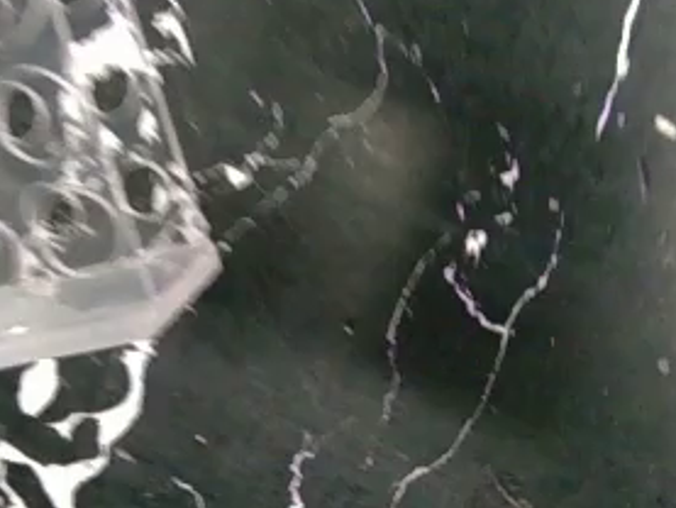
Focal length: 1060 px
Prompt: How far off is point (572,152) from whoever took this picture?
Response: 18.1 centimeters

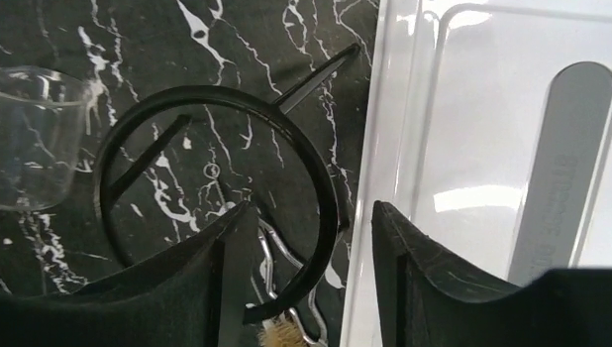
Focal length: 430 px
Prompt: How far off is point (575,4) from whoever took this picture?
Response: 20.0 centimeters

